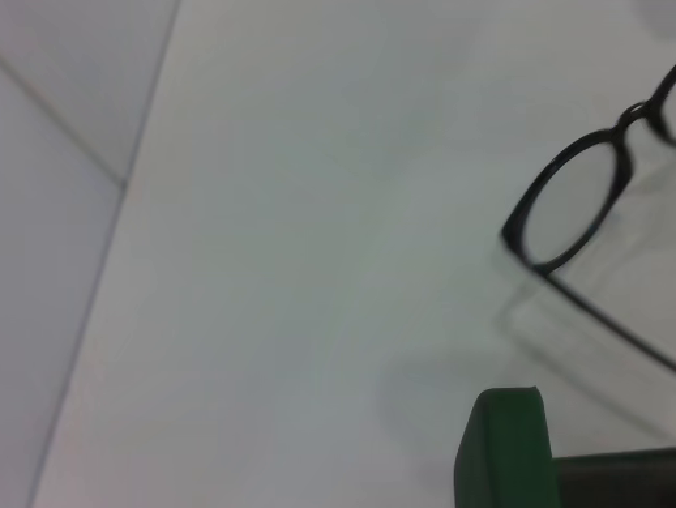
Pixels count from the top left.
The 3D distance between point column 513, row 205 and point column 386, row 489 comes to 5.6 inches.
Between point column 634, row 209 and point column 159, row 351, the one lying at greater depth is point column 159, row 351.
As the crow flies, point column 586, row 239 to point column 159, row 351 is 8.5 inches.
